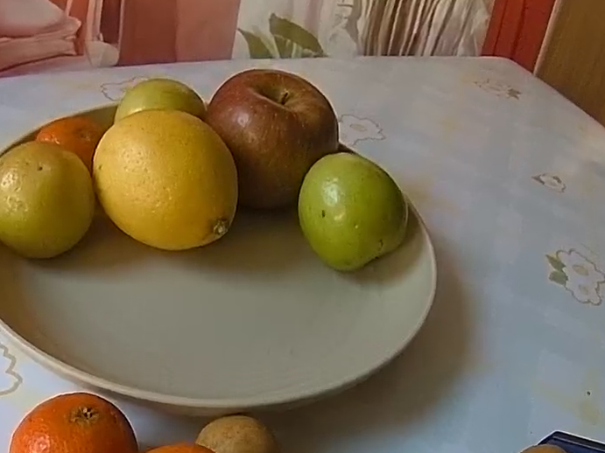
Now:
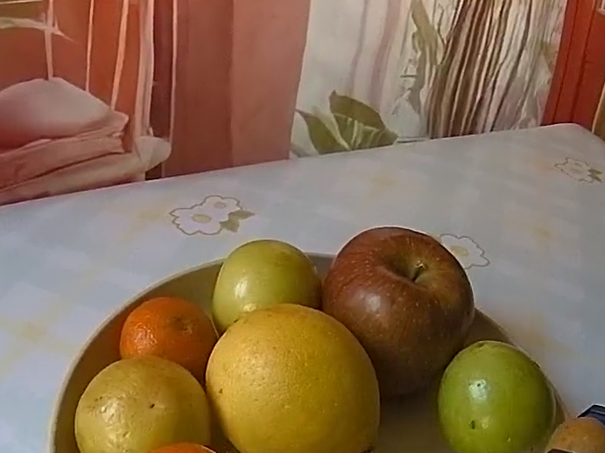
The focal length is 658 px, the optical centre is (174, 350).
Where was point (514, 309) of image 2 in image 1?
[403, 172]
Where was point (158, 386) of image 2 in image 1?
[47, 154]
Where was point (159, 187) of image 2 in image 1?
[99, 71]
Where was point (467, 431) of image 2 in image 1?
[318, 220]
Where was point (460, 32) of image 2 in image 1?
out of view
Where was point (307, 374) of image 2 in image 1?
[169, 149]
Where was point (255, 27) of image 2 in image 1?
out of view
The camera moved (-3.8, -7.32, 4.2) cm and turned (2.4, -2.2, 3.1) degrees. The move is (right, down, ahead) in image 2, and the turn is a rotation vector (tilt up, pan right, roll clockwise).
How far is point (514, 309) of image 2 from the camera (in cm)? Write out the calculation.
Match in image 1: (403, 172)
Lens distortion: too large to triangulate
Estimated depth ≈ 30.7 cm
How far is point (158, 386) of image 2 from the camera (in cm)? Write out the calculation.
Match in image 1: (47, 154)
Lens distortion: too large to triangulate
Estimated depth ≈ 20.6 cm
